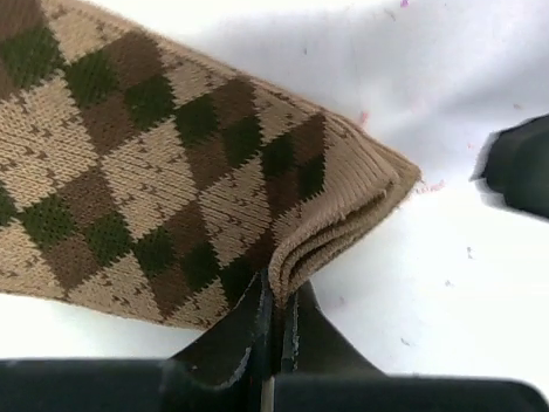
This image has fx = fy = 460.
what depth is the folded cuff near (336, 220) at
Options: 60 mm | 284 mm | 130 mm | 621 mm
130 mm
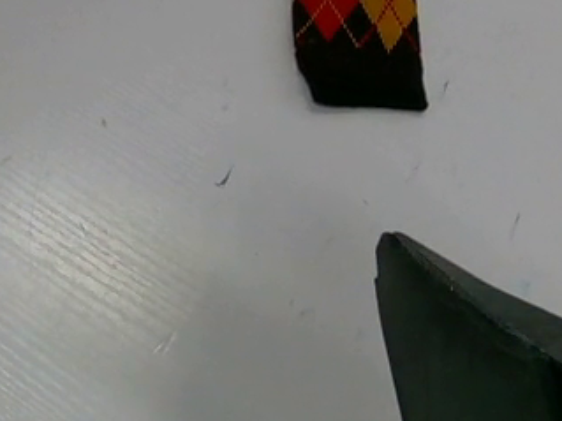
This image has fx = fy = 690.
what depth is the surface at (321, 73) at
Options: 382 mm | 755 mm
382 mm
